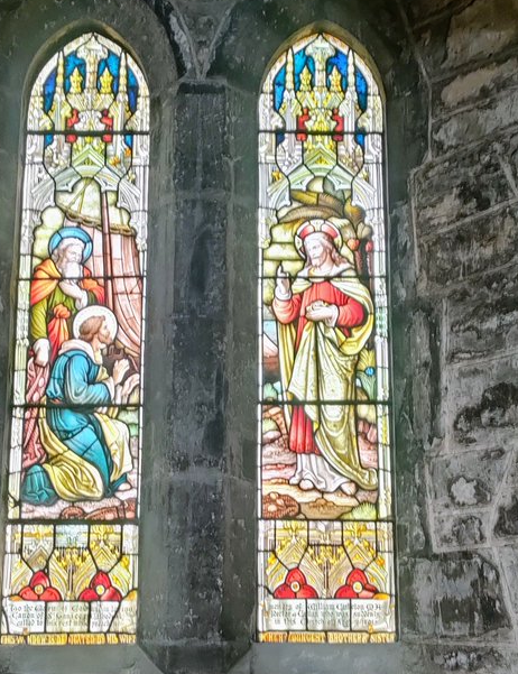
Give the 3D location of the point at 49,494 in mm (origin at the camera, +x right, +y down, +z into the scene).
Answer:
(-756, 567, 4364)

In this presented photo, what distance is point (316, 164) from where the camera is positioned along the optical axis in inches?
190

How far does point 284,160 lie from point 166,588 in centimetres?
174

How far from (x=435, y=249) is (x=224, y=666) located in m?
1.67

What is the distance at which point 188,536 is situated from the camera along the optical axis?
4178 mm

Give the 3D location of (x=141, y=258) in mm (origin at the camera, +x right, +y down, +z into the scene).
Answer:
(-451, -302, 4652)

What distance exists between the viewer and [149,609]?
4.17 m

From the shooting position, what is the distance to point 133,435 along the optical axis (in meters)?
4.44

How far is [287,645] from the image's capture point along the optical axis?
4.18 metres

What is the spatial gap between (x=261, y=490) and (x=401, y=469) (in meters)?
0.51

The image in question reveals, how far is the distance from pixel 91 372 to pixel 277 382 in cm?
69

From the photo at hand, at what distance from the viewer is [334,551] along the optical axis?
14.3ft

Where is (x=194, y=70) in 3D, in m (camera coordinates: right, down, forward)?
(-0.25, -1.04, 4.73)

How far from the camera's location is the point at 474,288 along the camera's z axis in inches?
171

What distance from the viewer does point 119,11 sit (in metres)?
4.85

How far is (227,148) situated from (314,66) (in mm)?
594

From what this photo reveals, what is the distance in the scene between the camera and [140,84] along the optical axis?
16.1 ft

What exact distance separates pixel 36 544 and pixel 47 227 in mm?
1234
